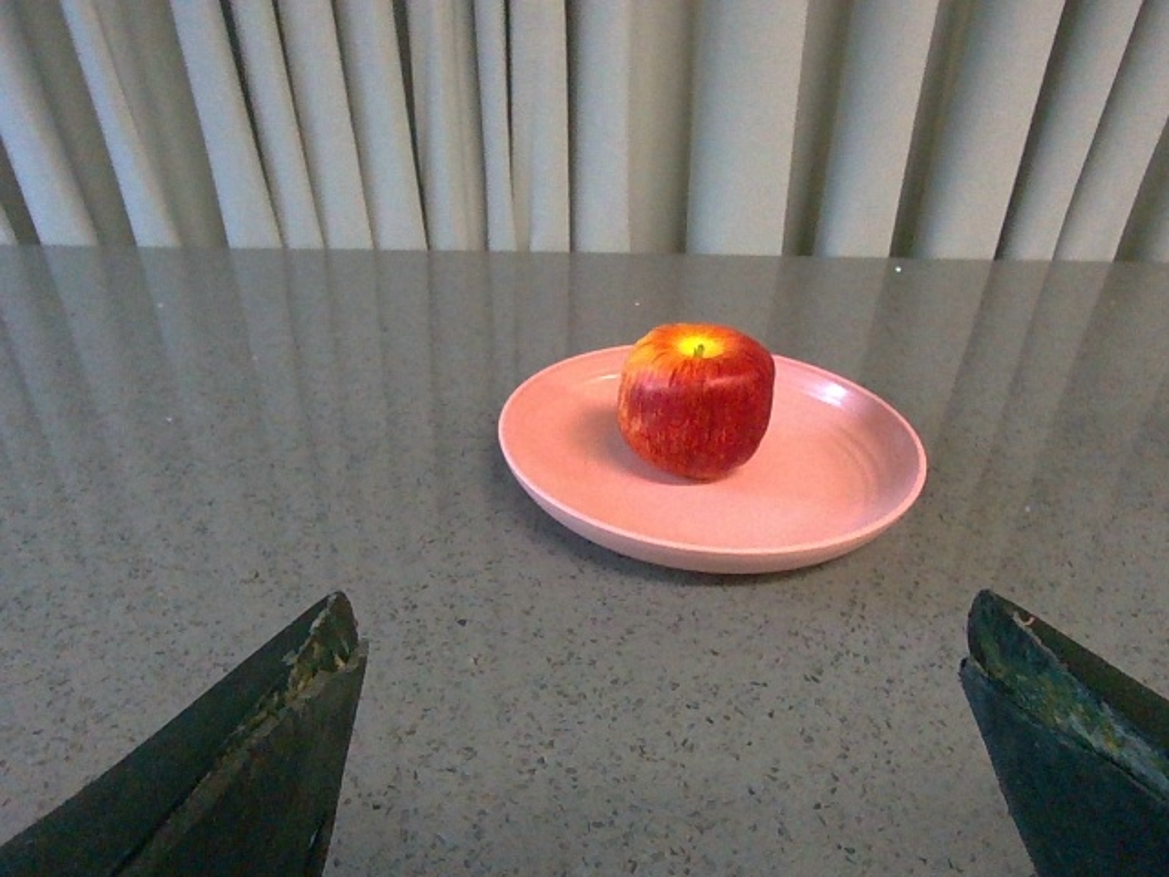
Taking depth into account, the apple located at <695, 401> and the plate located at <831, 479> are 9cm apart.
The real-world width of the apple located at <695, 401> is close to 7cm.
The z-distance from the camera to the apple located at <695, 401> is 31cm.
